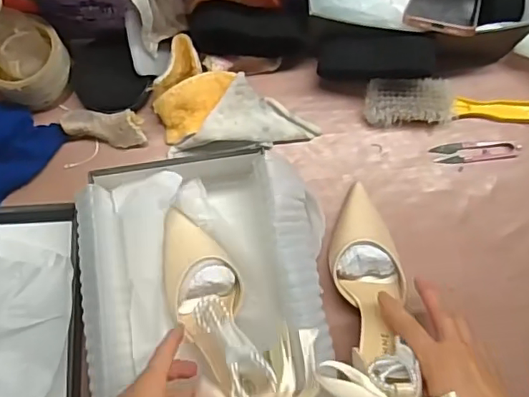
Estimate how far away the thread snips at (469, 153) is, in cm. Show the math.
Edges: (429, 154), (521, 150)
Actual span ≈ 10.7 cm
Span in pixels = sqrt((521 - 429)^2 + (154 - 150)^2) = 92 px
Focal length ≈ 550 px
Distance = focal length * actual span / span in pixels = 550 * 10.7 / 92 = 64.0 cm
